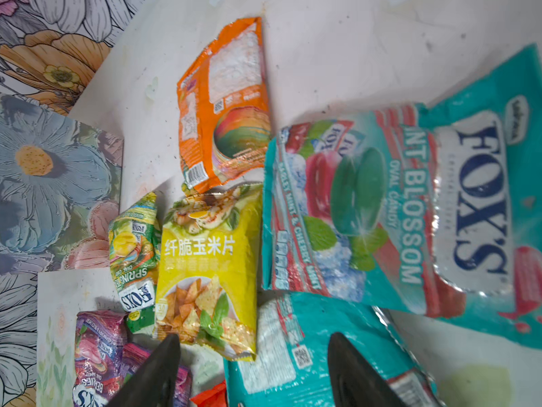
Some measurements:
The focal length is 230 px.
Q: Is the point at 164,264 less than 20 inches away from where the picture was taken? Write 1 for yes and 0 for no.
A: 1
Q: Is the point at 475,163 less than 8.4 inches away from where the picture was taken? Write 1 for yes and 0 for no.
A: 1
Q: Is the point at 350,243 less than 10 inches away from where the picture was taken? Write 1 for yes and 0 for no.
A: 1
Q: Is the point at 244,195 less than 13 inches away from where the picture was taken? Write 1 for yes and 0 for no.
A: 1
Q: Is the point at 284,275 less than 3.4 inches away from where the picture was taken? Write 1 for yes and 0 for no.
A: 0
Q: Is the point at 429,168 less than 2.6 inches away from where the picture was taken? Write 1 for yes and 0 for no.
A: 0
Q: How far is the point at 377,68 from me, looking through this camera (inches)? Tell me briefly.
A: 7.3 inches, roughly.
